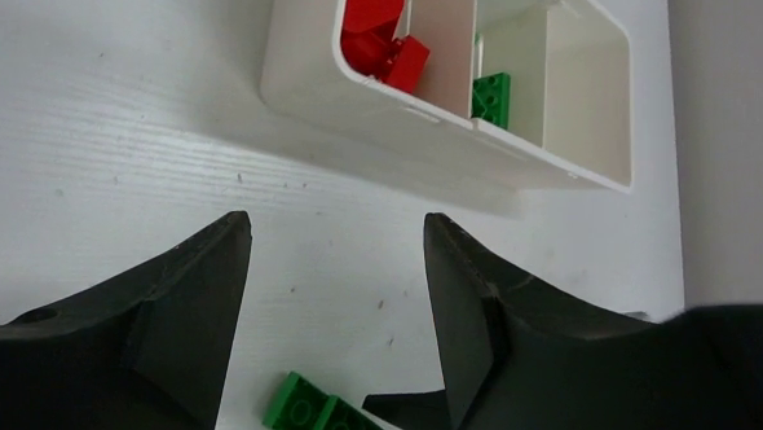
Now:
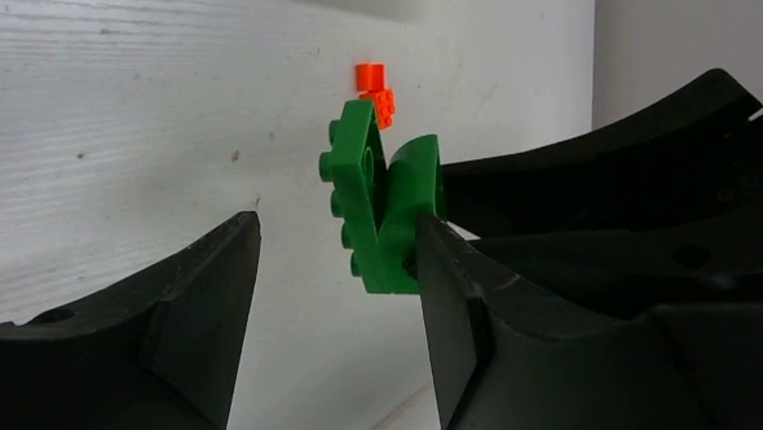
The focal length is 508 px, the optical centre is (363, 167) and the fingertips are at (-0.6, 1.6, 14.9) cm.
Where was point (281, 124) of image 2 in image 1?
[412, 286]
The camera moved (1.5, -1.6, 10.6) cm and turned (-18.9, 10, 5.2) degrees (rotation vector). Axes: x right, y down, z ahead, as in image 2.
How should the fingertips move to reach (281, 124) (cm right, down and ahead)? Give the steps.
In image 1: (412, 286)
Lens distortion: small
With the camera's turn undone = (412, 286) rotated by (18.9, -10, -5.2) degrees = (325, 115)
Parallax in x = 325 - 281 = 44 px
Pixels from centre = 325 - 363 = -38 px
Depth = (focal length · move right - pixels from centre · move ahead) / parallax = (508 · 1.5 - (-38) · 10.6) / 44 = (762 - (-402.8)) / 44 = 1164.8 / 44 = 26.5 cm
Right of the camera = (x - centre x) · depth / focal length = (281 - 363) · 26.5 / 508 = -4.3 cm
Down from the camera = (y - centre y) · depth / focal length = (124 - 167) · 26.5 / 508 = -2.2 cm
Offset = (right, down, depth) - fingertips = (-4.3, -2.2, 26.5) - (-0.6, 1.6, 14.9) = (-3.7, -3.8, 11.6) cm
Between the fingers? no
